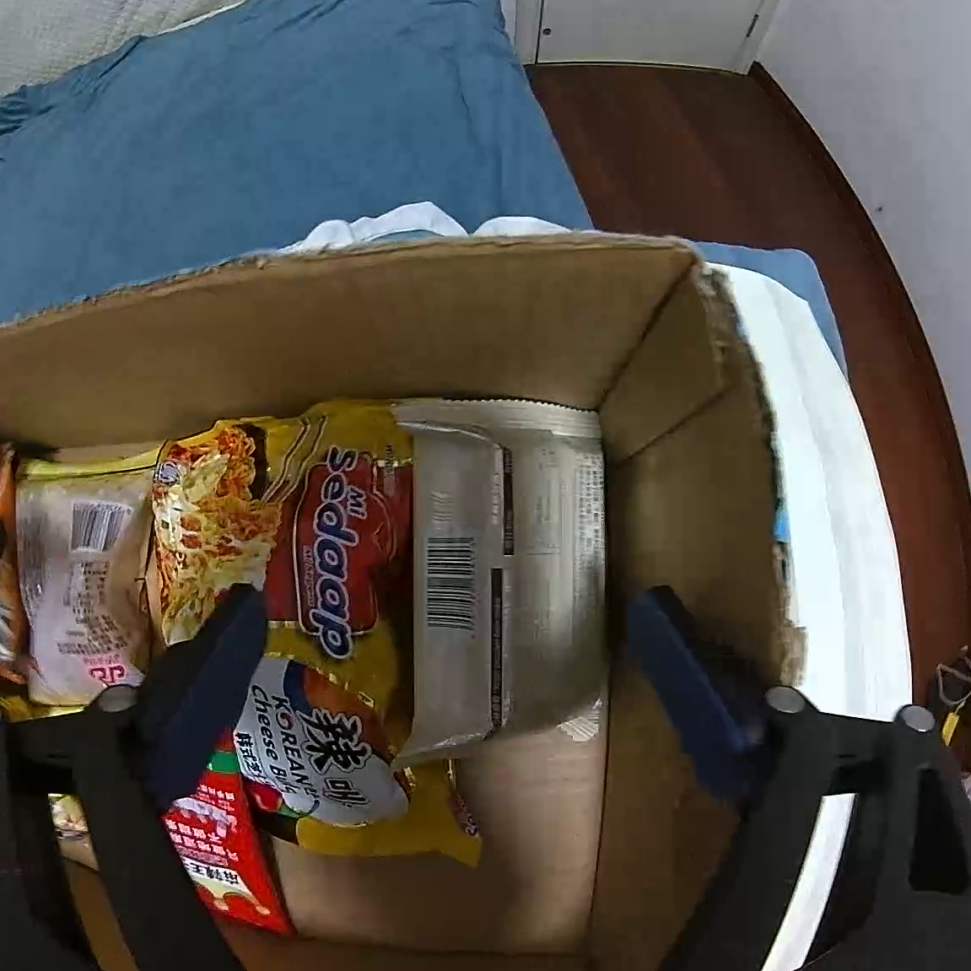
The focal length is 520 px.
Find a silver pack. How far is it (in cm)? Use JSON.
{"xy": [521, 551], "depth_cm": 14.3}
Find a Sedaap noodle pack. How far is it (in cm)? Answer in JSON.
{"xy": [318, 551], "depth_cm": 15.4}
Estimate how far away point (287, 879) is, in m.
0.164
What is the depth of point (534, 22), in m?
1.069
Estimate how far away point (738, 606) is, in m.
0.096
